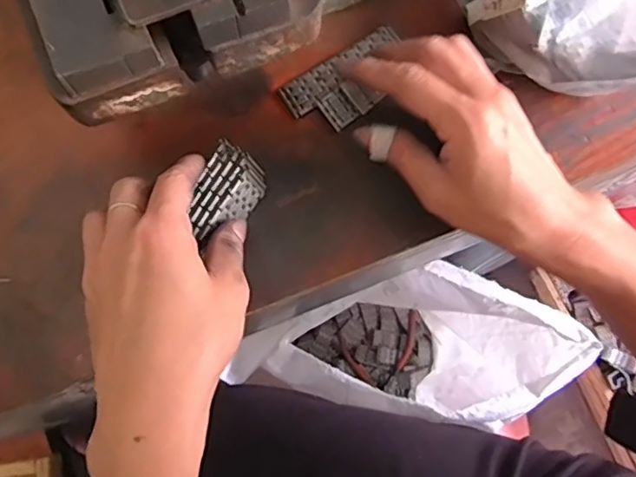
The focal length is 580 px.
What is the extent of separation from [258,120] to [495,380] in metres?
0.435

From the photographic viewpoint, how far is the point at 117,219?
0.879 feet

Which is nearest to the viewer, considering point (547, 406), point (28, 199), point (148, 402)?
point (148, 402)

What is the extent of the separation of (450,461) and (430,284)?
0.173 meters

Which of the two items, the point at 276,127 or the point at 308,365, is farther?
the point at 308,365

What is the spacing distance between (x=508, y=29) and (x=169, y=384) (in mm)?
255

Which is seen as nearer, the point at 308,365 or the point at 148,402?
the point at 148,402

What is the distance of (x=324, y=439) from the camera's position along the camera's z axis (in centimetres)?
47.5

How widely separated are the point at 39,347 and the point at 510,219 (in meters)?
0.249

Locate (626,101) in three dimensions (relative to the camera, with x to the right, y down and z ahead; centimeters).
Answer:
(18.4, -8.2, 34.8)

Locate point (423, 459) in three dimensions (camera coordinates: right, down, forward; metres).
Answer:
(0.087, 0.182, 0.480)

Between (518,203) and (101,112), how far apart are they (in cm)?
19.9

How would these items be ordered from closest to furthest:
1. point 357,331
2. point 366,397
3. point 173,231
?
point 173,231 < point 366,397 < point 357,331

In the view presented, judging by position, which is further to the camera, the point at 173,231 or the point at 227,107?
the point at 227,107

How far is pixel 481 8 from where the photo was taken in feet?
1.070

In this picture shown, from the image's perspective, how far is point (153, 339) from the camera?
0.751 feet

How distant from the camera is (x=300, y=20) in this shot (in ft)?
0.876

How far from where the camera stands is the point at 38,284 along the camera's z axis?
1.040 feet

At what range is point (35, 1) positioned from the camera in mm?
244

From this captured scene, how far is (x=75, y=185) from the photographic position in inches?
13.06

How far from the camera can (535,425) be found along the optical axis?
1011mm

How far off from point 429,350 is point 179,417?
2.070 ft

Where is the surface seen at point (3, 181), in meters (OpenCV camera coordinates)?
(-0.179, -0.032, 0.331)
